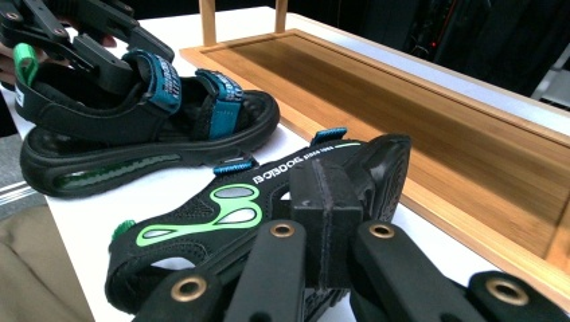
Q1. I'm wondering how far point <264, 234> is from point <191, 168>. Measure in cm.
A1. 18.5 centimetres

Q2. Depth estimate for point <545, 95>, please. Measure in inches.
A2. 58.7 inches

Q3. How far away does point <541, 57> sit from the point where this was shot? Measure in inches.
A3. 69.0 inches

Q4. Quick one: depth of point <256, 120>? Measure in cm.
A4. 24.4 centimetres

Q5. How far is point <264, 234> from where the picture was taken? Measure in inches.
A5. 2.7 inches

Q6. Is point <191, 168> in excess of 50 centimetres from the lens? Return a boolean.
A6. False

